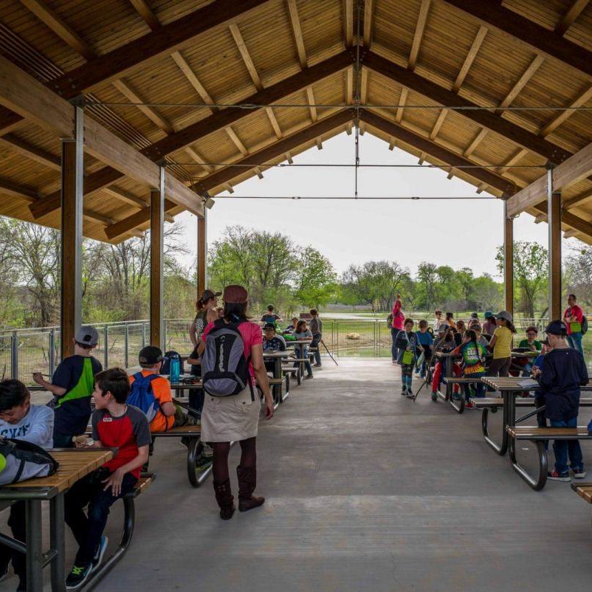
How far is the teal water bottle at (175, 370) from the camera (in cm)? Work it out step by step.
Edges: (176, 354), (175, 383)
Physical size ≈ 35.6 cm
Size in the image = √((176 − 175)² + (383 − 354)²) = 29 px
Focal length ≈ 540 px
Depth = focal length × physical size ÷ size in the image = 540 × 35.6 ÷ 29 = 662.9 cm
